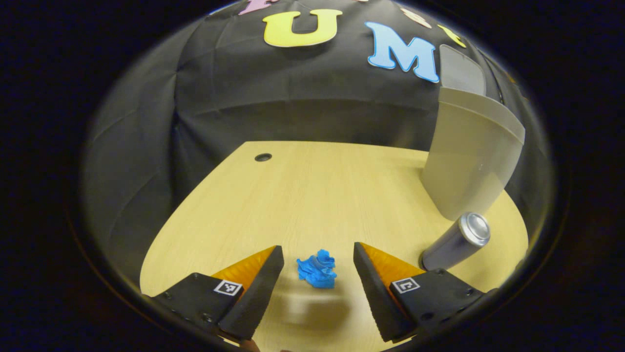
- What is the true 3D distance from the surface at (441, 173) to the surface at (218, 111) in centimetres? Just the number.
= 86.4
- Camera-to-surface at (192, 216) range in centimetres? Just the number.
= 25.0
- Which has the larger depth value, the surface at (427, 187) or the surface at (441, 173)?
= surface at (427, 187)
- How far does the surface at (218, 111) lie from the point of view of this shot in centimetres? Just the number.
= 55.3
